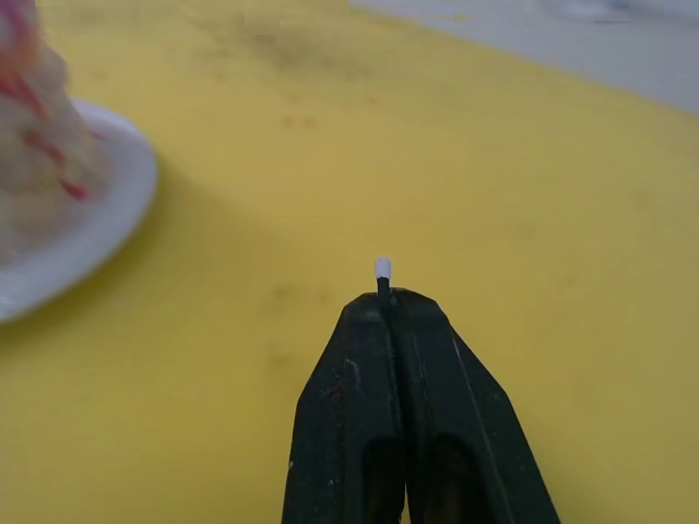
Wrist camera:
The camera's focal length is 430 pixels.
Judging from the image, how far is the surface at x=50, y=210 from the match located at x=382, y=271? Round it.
0.10 m

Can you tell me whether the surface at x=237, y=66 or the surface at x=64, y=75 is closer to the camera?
the surface at x=64, y=75

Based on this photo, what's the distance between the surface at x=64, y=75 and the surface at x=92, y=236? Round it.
0.05 m

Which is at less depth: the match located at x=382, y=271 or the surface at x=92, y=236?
the match located at x=382, y=271

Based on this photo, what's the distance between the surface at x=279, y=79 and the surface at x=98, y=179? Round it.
0.13 m

